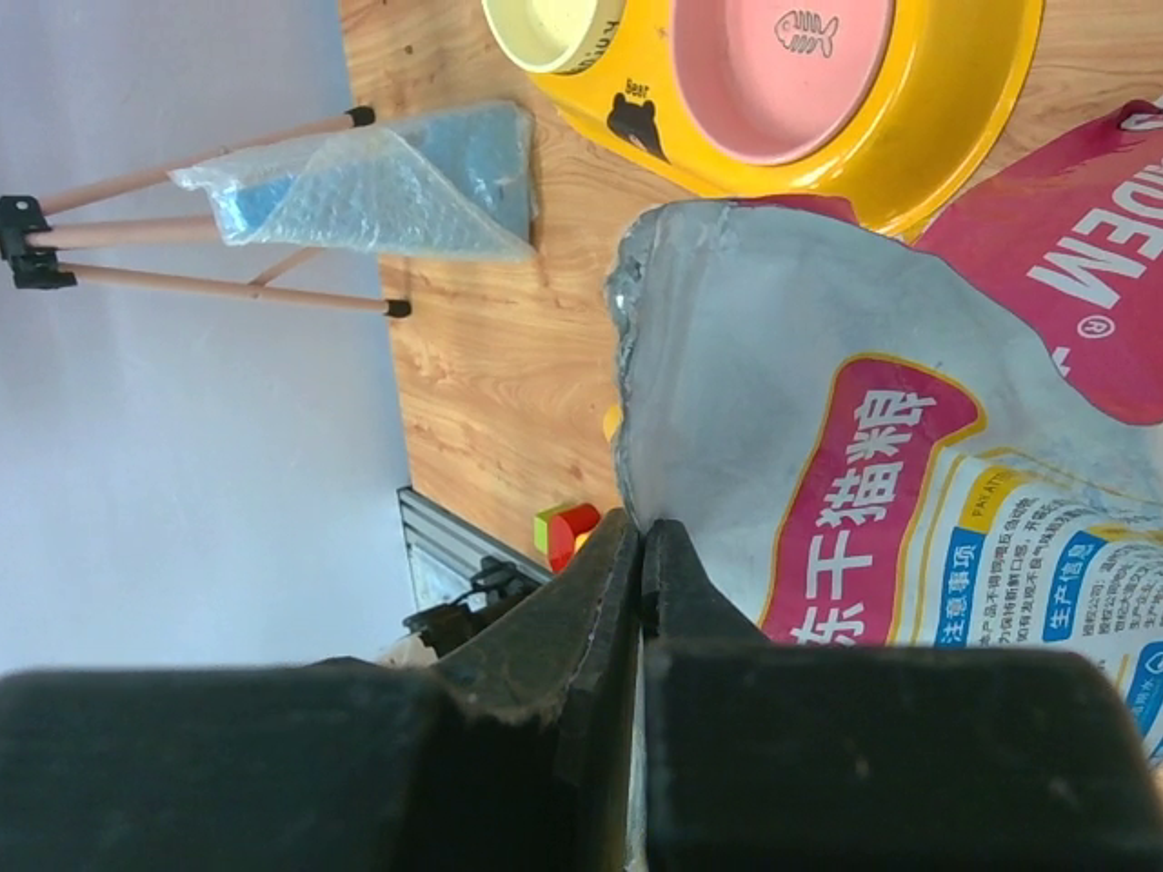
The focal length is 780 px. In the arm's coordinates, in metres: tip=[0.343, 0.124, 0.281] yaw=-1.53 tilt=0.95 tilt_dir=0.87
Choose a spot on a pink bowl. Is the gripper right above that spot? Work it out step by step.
Pink bowl: pixel (776, 59)
Going straight down, the gripper lands at: (1123, 339)
Gap right in the image ≈ -0.171 m
Gap up in the image ≈ 0.125 m
Image right, in the arm's axes = (cos(yaw), sin(yaw)) = (cos(-1.53), sin(-1.53)) = (0.041, -0.999)
Image up, in the arm's axes = (-sin(yaw), cos(yaw)) = (0.999, 0.041)
Move = gap right * image right + gap up * image up = -0.171 * (0.041, -0.999) + 0.125 * (0.999, 0.041) = (0.118, 0.176) m
Target = tip + move = (0.343, 0.124) + (0.118, 0.176) = (0.461, 0.300) m
Length of the move = sqrt(0.118^2 + 0.176^2) = 0.212 m
Lined up (within 0.02 m)? 0.212 >= 0.02, so no
